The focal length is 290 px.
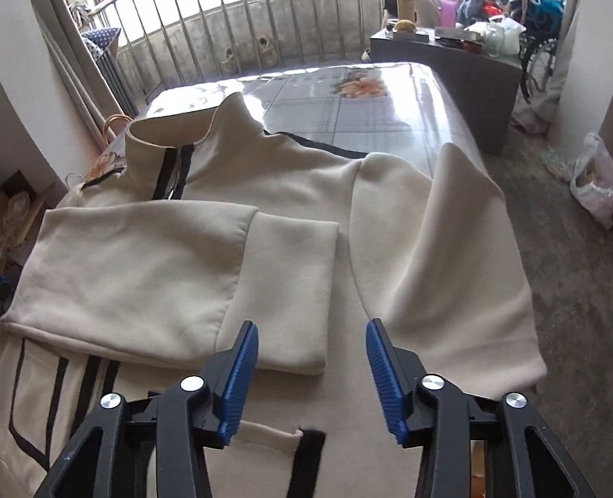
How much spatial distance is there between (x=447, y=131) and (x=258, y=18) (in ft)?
6.268

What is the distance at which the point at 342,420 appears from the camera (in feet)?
0.413

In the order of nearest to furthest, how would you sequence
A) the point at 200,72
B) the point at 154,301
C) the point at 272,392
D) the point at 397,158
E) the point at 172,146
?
the point at 272,392, the point at 154,301, the point at 397,158, the point at 172,146, the point at 200,72

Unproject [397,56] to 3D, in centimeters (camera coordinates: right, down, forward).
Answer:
(31.2, -67.7, 80.4)

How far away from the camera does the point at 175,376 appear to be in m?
0.155

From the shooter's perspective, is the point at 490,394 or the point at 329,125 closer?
the point at 490,394

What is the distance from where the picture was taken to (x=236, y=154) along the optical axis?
0.262m

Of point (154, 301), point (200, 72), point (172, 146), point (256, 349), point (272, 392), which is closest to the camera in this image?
point (256, 349)

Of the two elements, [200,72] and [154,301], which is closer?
[154,301]

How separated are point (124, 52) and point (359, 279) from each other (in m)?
2.408

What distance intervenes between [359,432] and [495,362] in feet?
0.292

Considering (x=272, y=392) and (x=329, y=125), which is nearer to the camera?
(x=272, y=392)

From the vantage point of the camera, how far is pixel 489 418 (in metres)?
0.059

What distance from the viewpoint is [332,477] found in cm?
11.0

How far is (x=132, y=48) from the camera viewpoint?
143.8 centimetres

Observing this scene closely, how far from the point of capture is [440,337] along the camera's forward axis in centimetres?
14.7

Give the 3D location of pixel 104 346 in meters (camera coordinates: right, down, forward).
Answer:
(-0.146, 0.068, 0.160)

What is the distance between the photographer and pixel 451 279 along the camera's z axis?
164 mm

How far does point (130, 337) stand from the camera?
0.160 meters

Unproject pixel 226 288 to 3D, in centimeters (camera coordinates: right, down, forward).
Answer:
(-5.4, 2.6, 18.6)

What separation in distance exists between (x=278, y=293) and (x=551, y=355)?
753 millimetres

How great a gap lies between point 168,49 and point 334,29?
46.55 inches

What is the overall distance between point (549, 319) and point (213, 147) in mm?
843
